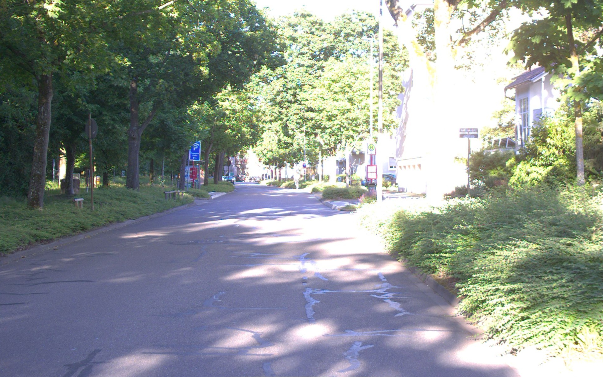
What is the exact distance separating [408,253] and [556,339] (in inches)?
414

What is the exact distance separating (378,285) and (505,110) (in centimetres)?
5836

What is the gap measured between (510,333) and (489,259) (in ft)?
6.71

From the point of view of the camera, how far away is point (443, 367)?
881cm

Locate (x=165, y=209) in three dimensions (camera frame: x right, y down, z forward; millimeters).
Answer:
(-5262, 962, 42172)

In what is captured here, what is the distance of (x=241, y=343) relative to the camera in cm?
984

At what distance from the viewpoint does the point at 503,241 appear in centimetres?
1201

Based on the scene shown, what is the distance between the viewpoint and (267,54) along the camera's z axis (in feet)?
147

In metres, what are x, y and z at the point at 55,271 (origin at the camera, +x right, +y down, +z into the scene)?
(-3.96, 1.40, 17.45)

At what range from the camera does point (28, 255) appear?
20380 mm

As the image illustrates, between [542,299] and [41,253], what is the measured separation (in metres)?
14.1

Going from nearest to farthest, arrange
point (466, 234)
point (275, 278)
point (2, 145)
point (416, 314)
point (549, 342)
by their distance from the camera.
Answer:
1. point (549, 342)
2. point (416, 314)
3. point (466, 234)
4. point (275, 278)
5. point (2, 145)

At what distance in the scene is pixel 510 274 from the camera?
34.1 ft

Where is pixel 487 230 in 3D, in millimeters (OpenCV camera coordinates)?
(2263, 547, 12965)

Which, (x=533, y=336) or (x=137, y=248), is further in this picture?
(x=137, y=248)

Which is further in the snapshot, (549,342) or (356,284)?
(356,284)

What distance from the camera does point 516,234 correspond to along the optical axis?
467 inches

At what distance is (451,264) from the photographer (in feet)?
47.7

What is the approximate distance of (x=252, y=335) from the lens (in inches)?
407

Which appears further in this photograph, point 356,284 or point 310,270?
point 310,270

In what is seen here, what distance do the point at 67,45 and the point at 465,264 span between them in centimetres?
2028

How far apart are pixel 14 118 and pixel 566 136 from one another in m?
26.1

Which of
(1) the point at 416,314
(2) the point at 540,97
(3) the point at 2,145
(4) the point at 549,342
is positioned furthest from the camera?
(2) the point at 540,97
